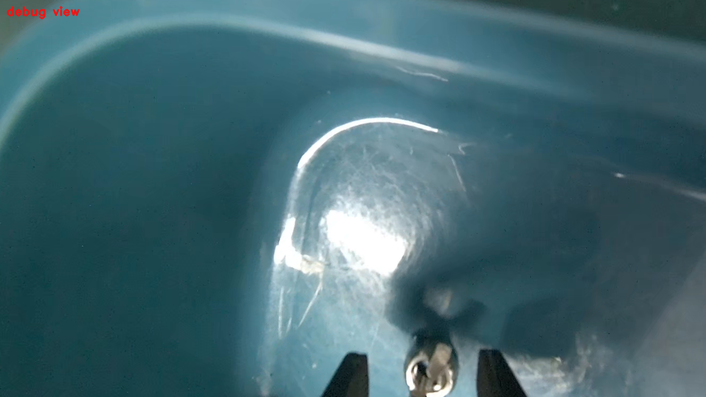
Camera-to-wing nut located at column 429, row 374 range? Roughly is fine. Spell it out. eleven centimetres
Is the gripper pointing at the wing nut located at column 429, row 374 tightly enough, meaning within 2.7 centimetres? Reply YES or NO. YES
